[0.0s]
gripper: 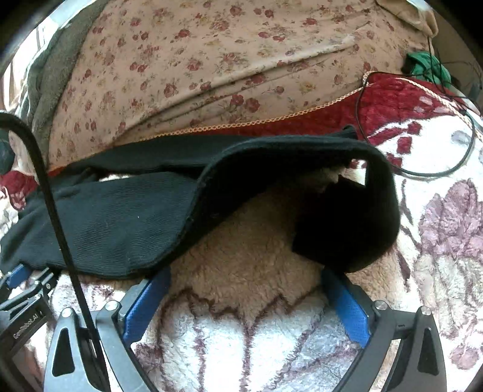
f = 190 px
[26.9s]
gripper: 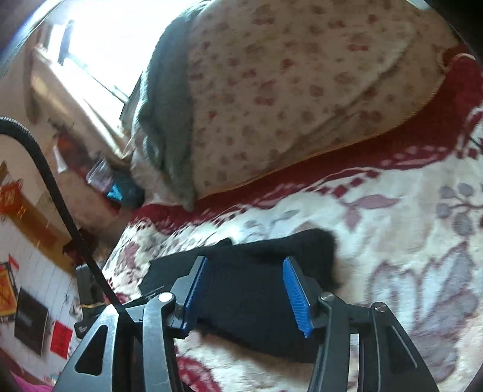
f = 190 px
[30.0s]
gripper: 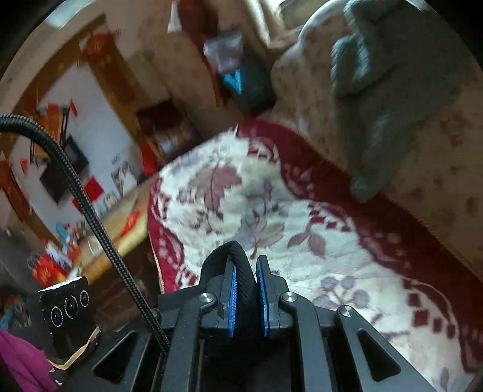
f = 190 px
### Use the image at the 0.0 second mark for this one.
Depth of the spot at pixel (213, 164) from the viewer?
Around 6.4 cm.

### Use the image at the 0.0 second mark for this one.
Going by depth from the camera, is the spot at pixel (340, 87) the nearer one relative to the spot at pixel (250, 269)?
Nope.

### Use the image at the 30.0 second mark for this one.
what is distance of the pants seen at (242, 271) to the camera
11.1 cm, roughly.

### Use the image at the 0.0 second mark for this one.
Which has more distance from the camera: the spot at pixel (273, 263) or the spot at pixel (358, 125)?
The spot at pixel (358, 125) is further away.

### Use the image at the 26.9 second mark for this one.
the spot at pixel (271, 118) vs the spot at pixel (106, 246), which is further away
The spot at pixel (106, 246) is the more distant one.

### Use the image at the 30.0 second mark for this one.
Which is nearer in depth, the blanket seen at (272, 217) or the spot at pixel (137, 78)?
The blanket seen at (272, 217), by the look of it.

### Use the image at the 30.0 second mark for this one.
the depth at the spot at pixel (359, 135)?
It's roughly 29.8 cm from the lens.

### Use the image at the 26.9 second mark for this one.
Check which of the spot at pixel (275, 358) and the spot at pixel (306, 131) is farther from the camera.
The spot at pixel (306, 131), by depth.

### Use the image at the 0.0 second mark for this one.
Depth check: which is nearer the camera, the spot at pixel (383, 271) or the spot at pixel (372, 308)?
The closer one is the spot at pixel (372, 308).

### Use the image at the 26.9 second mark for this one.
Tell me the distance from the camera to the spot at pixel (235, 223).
38.7 cm from the camera.

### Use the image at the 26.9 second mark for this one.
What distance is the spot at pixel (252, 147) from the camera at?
It's roughly 43.9 cm from the lens.

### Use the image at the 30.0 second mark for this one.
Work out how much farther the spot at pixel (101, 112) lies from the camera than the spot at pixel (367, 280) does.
102.1 cm more distance.

